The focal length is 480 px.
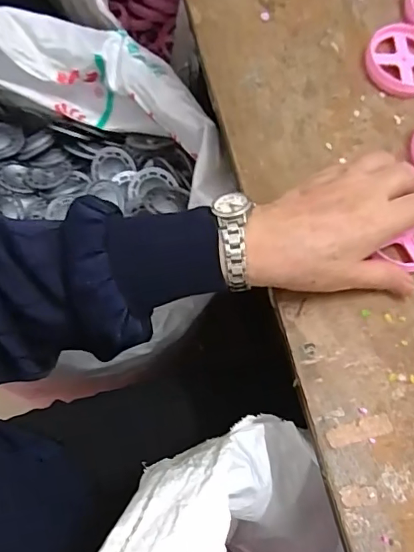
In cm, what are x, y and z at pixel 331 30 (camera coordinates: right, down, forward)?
(11.1, -20.0, 48.3)

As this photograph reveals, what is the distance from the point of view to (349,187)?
33.8cm

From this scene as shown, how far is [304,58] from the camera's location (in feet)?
1.54

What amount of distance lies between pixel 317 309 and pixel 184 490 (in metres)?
0.16

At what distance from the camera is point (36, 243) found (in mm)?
325

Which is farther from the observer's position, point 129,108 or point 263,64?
point 129,108

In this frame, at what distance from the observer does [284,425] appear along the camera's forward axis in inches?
14.62

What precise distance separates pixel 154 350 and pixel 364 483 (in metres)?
0.26

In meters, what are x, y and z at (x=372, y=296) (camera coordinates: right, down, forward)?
(0.124, 0.020, 0.358)

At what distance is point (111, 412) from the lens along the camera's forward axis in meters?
0.48

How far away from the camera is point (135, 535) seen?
0.26m

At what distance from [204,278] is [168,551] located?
176 mm

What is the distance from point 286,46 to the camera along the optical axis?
468 mm

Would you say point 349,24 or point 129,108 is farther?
point 129,108

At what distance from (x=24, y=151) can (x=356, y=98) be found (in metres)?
0.40

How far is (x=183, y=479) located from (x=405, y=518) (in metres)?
0.15

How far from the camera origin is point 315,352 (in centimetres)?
33.8

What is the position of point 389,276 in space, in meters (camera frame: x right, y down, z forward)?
(0.131, 0.006, 0.345)

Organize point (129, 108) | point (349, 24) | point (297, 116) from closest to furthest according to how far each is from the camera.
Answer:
point (297, 116)
point (349, 24)
point (129, 108)

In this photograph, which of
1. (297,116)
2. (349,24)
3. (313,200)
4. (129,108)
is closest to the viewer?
(313,200)

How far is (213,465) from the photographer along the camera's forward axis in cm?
30.0

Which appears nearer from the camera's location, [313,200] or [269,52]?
[313,200]
